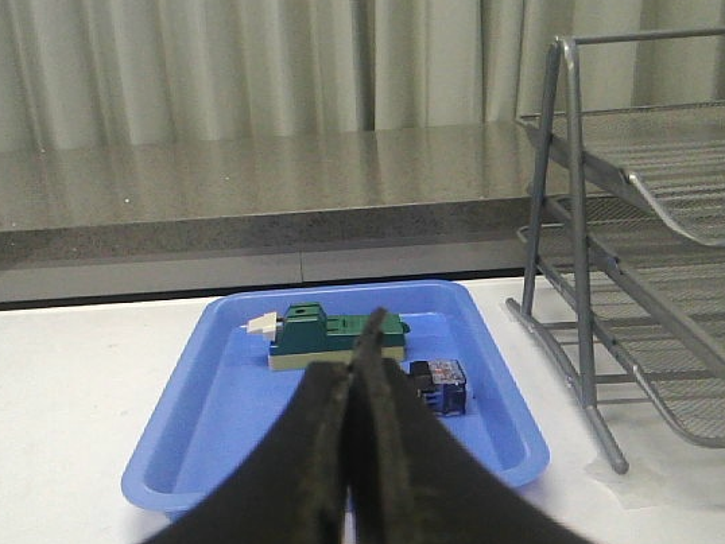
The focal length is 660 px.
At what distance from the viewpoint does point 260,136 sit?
4.271ft

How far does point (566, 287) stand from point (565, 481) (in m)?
0.160

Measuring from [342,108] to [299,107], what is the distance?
0.084 m

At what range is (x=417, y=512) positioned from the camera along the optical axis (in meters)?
0.071

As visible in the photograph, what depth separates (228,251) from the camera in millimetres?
751

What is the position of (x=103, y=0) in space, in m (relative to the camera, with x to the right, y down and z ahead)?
(-0.480, -0.502, 1.207)

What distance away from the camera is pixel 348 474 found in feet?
0.344

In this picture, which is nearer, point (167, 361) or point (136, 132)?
point (167, 361)

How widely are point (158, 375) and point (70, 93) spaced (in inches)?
34.77

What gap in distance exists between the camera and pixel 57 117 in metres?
1.259

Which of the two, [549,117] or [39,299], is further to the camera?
[39,299]

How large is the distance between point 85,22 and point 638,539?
1.249 m

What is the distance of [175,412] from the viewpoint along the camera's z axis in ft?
1.587

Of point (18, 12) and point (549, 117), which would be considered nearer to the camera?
point (549, 117)

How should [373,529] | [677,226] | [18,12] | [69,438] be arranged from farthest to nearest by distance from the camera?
1. [18,12]
2. [69,438]
3. [677,226]
4. [373,529]

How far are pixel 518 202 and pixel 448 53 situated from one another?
0.590 meters

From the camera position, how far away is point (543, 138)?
1.748ft

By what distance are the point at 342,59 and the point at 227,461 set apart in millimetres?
937

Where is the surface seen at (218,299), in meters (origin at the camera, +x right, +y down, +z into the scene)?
(-0.146, 0.028, 0.669)

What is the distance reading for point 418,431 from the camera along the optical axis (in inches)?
3.57

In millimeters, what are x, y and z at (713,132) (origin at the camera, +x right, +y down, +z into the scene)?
(345, -137, 657)

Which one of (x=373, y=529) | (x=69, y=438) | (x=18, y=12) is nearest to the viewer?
(x=373, y=529)

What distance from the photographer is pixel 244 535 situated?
6.9 cm
